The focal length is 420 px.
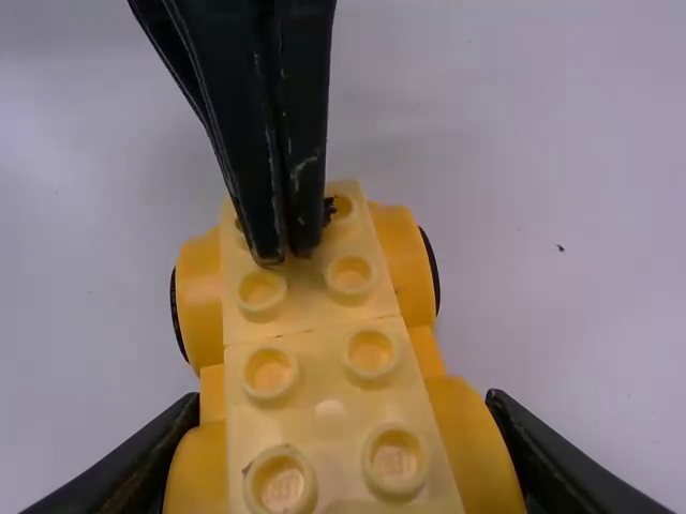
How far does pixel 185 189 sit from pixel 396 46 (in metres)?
0.132

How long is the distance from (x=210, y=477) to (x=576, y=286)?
10.9 cm

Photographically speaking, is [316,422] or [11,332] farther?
[11,332]

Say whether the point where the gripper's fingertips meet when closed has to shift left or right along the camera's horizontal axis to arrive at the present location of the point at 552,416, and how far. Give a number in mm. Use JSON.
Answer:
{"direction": "right", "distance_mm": 50}

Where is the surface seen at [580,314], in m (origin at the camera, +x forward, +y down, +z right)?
(0.117, 0.015, 0.066)

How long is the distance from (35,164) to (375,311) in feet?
0.538

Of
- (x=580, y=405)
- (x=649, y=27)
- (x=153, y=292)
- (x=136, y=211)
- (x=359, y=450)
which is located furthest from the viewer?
(x=649, y=27)

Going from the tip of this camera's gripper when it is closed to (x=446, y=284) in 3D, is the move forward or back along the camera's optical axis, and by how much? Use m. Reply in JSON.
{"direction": "forward", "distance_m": 0.030}

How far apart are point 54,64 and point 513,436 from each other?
26.1 cm

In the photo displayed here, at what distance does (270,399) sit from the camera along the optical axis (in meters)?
0.063

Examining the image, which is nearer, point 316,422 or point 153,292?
point 316,422

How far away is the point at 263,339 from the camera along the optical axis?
7.1cm

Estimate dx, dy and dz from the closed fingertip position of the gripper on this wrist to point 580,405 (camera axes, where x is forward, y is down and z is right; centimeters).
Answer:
(0.7, 0.0, 5.7)

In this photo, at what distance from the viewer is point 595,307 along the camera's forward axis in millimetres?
118

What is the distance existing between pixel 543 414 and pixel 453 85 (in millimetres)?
147

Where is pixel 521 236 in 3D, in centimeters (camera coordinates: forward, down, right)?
(13.5, -0.8, 5.7)

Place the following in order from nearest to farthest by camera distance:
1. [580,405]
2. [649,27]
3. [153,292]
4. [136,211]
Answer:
[580,405] < [153,292] < [136,211] < [649,27]

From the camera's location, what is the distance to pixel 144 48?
0.721 feet

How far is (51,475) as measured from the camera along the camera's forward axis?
9.6 centimetres

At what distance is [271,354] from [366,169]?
0.102 metres

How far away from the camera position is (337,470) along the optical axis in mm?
59

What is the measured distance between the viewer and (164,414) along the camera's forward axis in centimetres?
8.0

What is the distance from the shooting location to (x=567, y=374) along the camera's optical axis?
107mm

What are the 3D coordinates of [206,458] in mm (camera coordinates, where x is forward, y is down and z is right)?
(68, 32, -22)

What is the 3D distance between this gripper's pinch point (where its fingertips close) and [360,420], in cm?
3.4

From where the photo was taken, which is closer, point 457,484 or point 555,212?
point 457,484

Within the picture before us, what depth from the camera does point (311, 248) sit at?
0.073 meters
